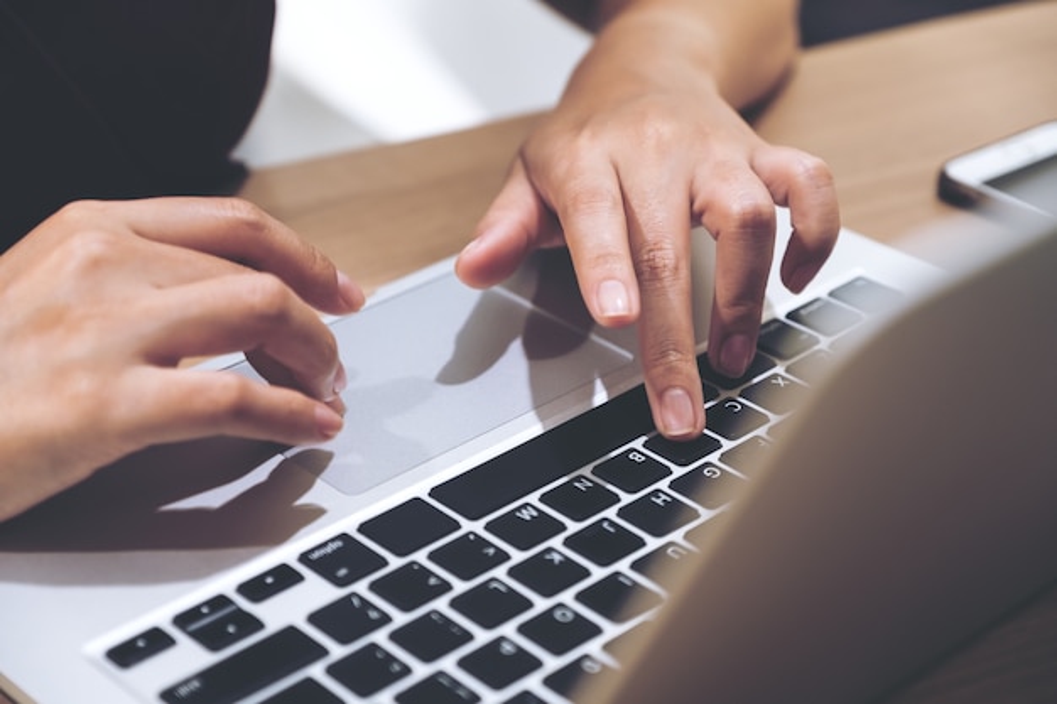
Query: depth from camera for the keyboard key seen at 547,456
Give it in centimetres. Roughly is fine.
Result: 57cm.
